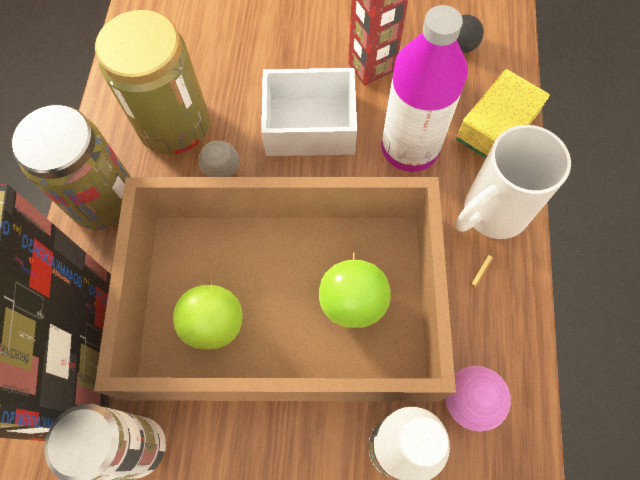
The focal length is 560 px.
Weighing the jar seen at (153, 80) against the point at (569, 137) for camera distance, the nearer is the jar seen at (153, 80).
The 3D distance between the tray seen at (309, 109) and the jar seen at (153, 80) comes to 19.5 cm.
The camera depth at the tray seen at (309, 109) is 65.4 cm.
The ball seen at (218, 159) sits 58.8 cm from the camera.
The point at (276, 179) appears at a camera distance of 54.0 cm.
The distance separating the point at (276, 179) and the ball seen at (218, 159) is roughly 8.4 cm.
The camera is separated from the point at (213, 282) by 57.8 cm.
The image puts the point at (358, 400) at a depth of 52.9 cm.
